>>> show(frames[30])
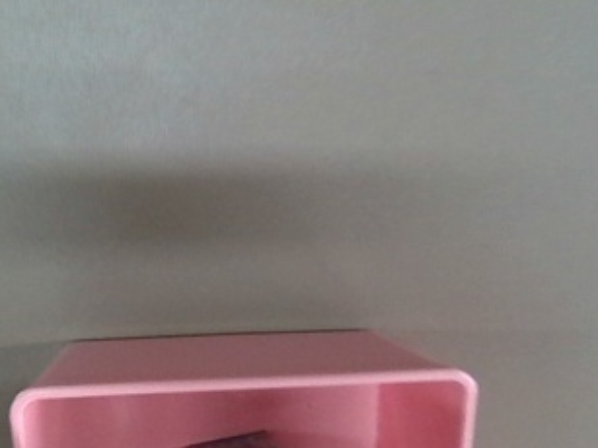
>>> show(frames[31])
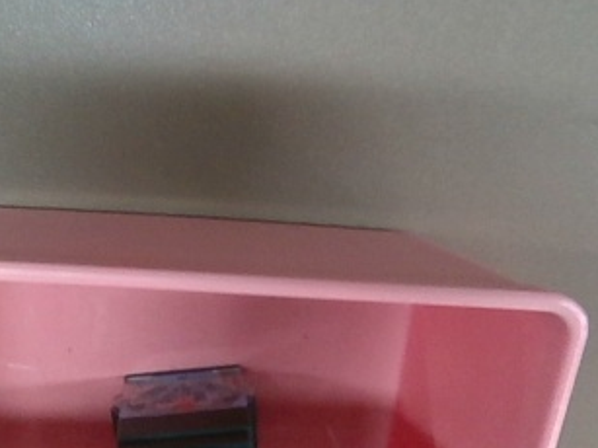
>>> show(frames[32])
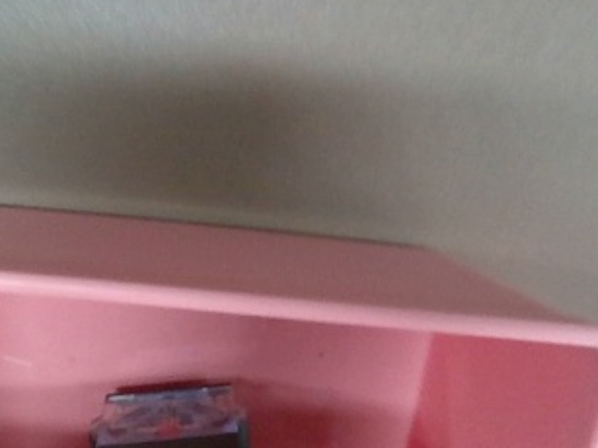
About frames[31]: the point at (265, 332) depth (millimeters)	207
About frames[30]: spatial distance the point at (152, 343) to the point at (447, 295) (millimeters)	119
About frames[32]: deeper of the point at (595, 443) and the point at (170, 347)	point at (170, 347)
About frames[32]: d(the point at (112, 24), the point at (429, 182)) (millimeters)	85
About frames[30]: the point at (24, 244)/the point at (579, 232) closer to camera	point at (24, 244)
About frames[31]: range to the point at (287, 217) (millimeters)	202
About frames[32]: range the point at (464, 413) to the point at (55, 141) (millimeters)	117
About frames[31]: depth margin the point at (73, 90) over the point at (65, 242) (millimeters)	37
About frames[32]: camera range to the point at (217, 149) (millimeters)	183
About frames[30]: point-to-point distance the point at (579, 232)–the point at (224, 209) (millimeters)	145
